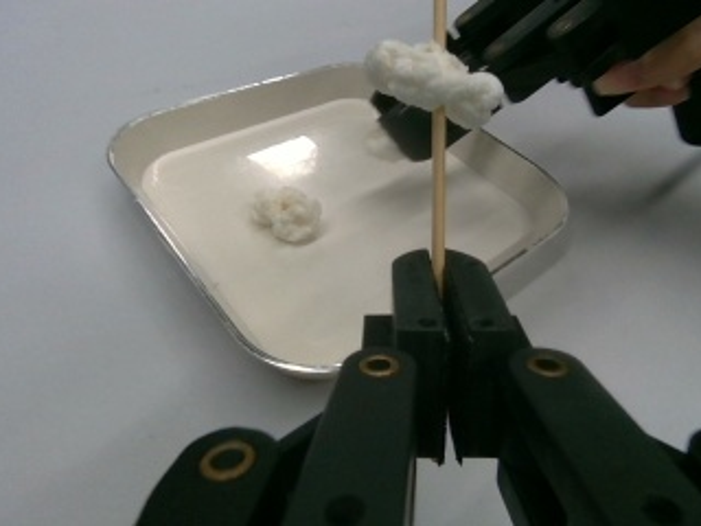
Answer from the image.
Input: how far is it pixel (430, 36) to pixel (20, 27)
I need it in m. Reply in plain English.
Output: My estimate is 0.256 m.
Input: Depth comparison between pixel (20, 27) and pixel (95, 375): which is farther? Reply in plain English.
Output: Probably pixel (20, 27).
Input: Distance of pixel (270, 389) from the lens? I need it in m. Reply in plain English.
Output: Looks like 0.150 m.
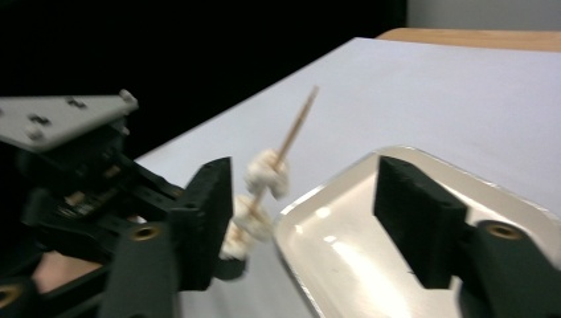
Input: how far is it pixel (98, 247) to pixel (49, 172)
I need it in m. Reply in plain English.
Output: My estimate is 0.049 m.
Input: Depth comparison between pixel (335, 97) and pixel (454, 25): which is farther? Reply in plain English.
Output: Probably pixel (454, 25).
Input: Distance of pixel (98, 247) from the lens? I need it in m. Reply in plain English.
Output: Looks like 0.165 m.
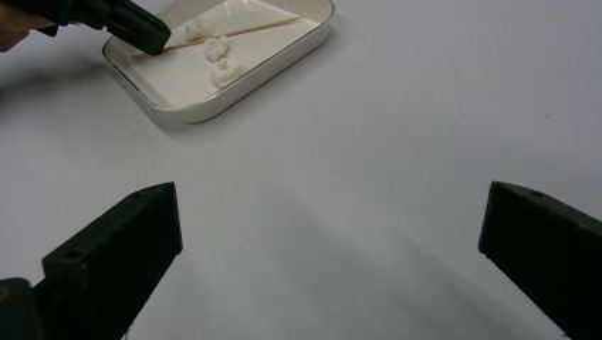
Input: how far is it pixel (46, 21) to pixel (271, 244)
I need it in m. Reply in plain English.
Output: My estimate is 0.235 m.
Input: Depth comparison between pixel (271, 244) and pixel (479, 320): which is farther? Reply in plain English.
Output: Probably pixel (271, 244).
Input: Distance of pixel (249, 318) from the lens? I need it in m. Reply in plain English.
Output: Looks like 0.119 m.
